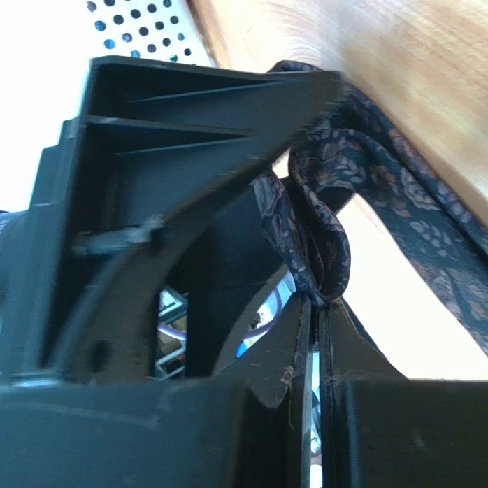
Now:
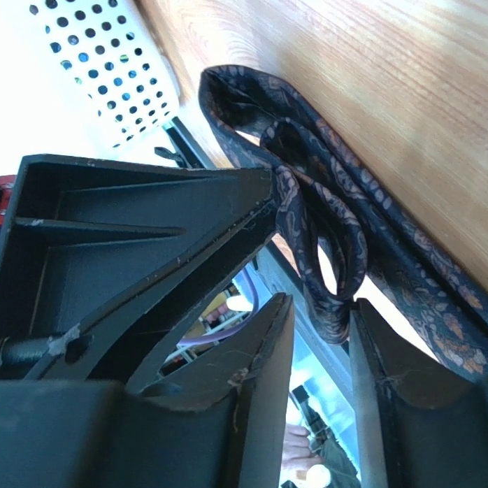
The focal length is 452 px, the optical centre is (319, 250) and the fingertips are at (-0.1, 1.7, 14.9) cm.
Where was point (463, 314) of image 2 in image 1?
out of view
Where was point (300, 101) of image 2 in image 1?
[371, 108]
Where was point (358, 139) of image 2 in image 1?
[436, 152]
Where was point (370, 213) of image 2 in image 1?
[445, 225]
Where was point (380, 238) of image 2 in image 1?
[455, 250]
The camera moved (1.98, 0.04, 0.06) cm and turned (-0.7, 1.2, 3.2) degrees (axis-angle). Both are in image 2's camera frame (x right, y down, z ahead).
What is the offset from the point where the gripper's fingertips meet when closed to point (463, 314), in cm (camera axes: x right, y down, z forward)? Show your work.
Same point in image 1: out of view, so can't triangulate
Estimated depth ≈ 13.0 cm
Right of the camera = (x - centre x) × depth / focal length = (463 - 319) × 13.0 / 452 = 4.1 cm
Down from the camera = (y - centre y) × depth / focal length = (314 - 250) × 13.0 / 452 = 1.8 cm
Offset = (right, down, depth) - fingertips = (4.1, 1.8, 13.0) - (-0.1, 1.7, 14.9) = (4.2, 0.1, -1.9) cm
Is that point where the fingertips would close? maybe
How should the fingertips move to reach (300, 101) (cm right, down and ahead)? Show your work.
Same point in image 1: (371, 108)
Lens distortion: small
With the camera's turn undone = (371, 108) rotated by (0.7, -1.2, -3.2) degrees = (353, 100)
Parallax in x = 353 - 300 = 53 px
Pixels from centre = 353 - 319 = 34 px
Depth = (focal length × move right - pixels from centre × move ahead) / parallax = (452 × 1.98 - 34 × 0.06) / 53 = (894.96 - 2.04) / 53 = 892.92 / 53 = 16.8 cm
Right of the camera = (x - centre x) × depth / focal length = (300 - 319) × 16.8 / 452 = -0.7 cm
Down from the camera = (y - centre y) × depth / focal length = (101 - 250) × 16.8 / 452 = -5.5 cm
Offset = (right, down, depth) - fingertips = (-0.7, -5.5, 16.8) - (-0.1, 1.7, 14.9) = (-0.6, -7.2, 1.9) cm
Is that point where the fingertips would close? no
